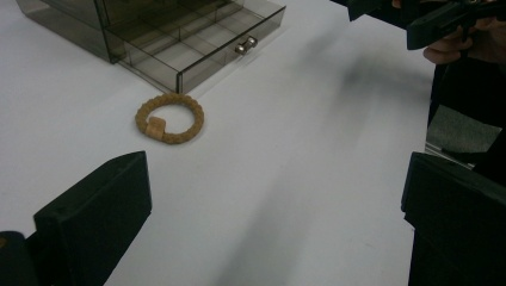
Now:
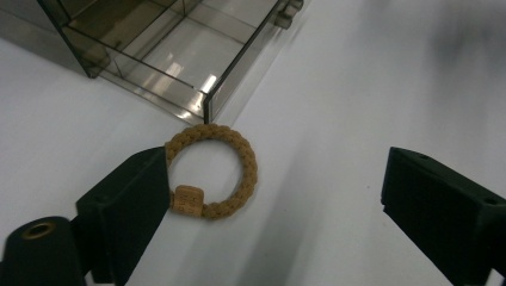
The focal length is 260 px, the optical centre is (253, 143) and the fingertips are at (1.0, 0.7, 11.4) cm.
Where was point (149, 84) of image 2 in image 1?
[149, 71]
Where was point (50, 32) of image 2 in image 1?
[96, 30]
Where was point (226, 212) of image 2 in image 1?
[179, 141]
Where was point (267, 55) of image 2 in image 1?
[228, 69]
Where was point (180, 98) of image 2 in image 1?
[167, 82]
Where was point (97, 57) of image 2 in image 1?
[118, 53]
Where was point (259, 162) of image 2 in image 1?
[207, 121]
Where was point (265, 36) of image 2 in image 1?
[227, 57]
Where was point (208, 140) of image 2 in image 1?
[176, 103]
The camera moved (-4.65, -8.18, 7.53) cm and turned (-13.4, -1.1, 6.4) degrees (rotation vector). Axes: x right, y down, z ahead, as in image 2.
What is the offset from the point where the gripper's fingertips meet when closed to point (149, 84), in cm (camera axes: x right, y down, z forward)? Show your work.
Same point in image 1: (149, 71)
Lens distortion: small
With the camera's turn undone = (149, 71) rotated by (13.4, 1.1, -6.4) degrees = (134, 14)
Disparity in y = 14 - 84 = -70 px
Pixels from centre = 14 - 143 = -129 px
Depth = (focal length × move down - pixels from centre × move ahead) / disparity = (260 × (-8.18) - (-129) × 7.53) / (-70) = (-2126.8 - (-971.37)) / (-70) = -1155.43 / (-70) = 16.5 cm
Right of the camera = (x - centre x) × depth / focal length = (149 - 253) × 16.5 / 260 = -6.6 cm
Down from the camera = (y - centre y) × depth / focal length = (84 - 143) × 16.5 / 260 = -3.7 cm
Offset = (right, down, depth) - fingertips = (-6.6, -3.7, 16.5) - (1.0, 0.7, 11.4) = (-7.6, -4.4, 5.1) cm
Would the fingertips close on that exact spot? no
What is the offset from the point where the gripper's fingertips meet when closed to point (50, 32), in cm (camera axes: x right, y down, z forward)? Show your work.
Same point in image 1: (96, 30)
Lens distortion: small
With the camera's turn undone = (96, 30) rotated by (13.4, 1.1, -6.4) degrees = (66, -28)
Disparity in y = -28 - 32 = -60 px
Pixels from centre = -28 - 143 = -171 px
Depth = (focal length × move down - pixels from centre × move ahead) / disparity = (260 × (-8.18) - (-171) × 7.53) / (-60) = (-2126.8 - (-1287.63)) / (-60) = -839.17 / (-60) = 14.0 cm
Right of the camera = (x - centre x) × depth / focal length = (50 - 253) × 14.0 / 260 = -10.9 cm
Down from the camera = (y - centre y) × depth / focal length = (32 - 143) × 14.0 / 260 = -6.0 cm
Offset = (right, down, depth) - fingertips = (-10.9, -6.0, 14.0) - (1.0, 0.7, 11.4) = (-11.9, -6.7, 2.6) cm
Would the fingertips close on that exact spot? no
